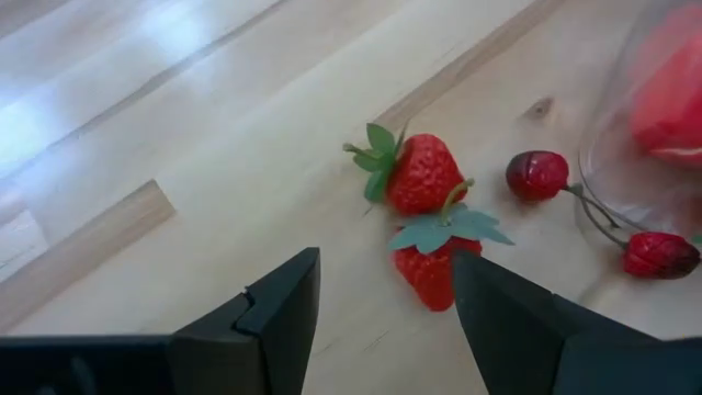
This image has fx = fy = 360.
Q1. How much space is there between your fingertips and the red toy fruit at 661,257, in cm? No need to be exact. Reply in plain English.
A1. Measured from the fingertips, the red toy fruit at 661,257 is 11 centimeters away.

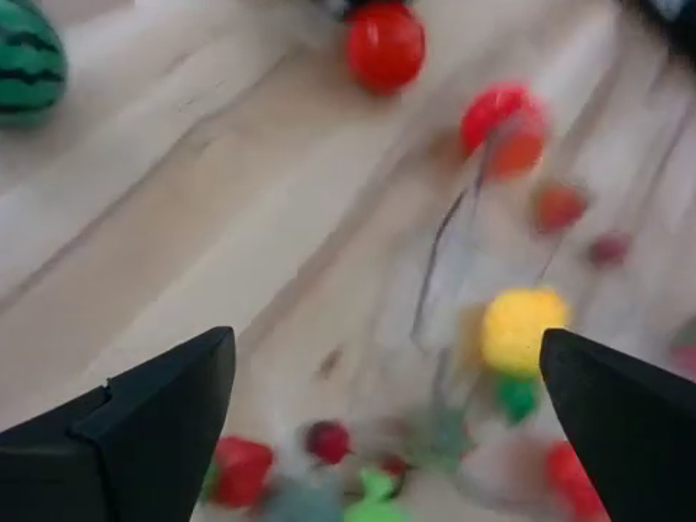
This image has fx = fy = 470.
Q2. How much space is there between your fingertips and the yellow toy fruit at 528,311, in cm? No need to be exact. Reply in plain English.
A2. Measured from the fingertips, the yellow toy fruit at 528,311 is 19 centimeters away.

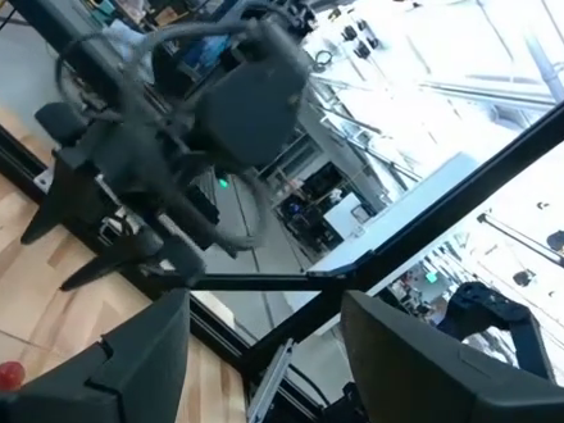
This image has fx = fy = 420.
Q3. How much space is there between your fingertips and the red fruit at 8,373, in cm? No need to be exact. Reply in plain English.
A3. Measured from the fingertips, the red fruit at 8,373 is 31 centimeters away.

